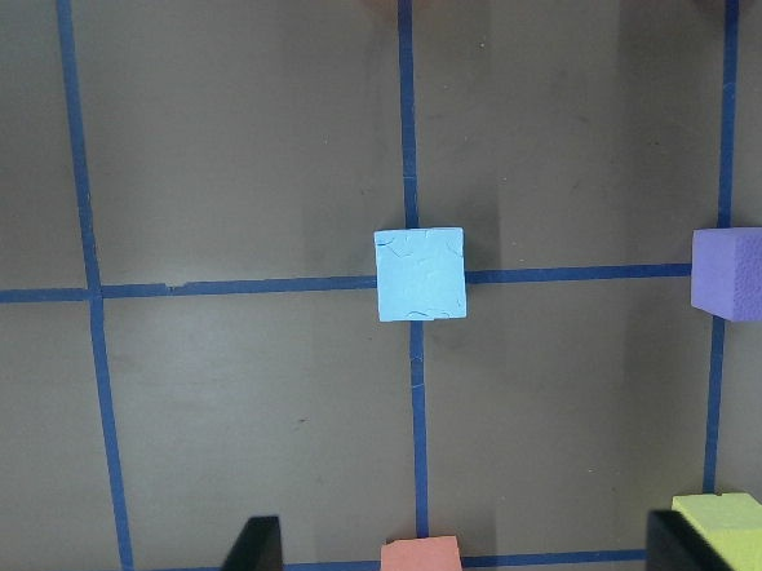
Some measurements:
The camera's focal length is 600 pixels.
how far forward along the gripper's axis is the block at (420, 261) relative to the finger tips
Give it in m. Format: JSON -> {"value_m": 0.247}
Which way and how far, horizontally and vertically, to line the fingers up with the block at (420, 261) (m)? Format: JSON Positive means right and down. -> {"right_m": -0.010, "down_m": -0.063}
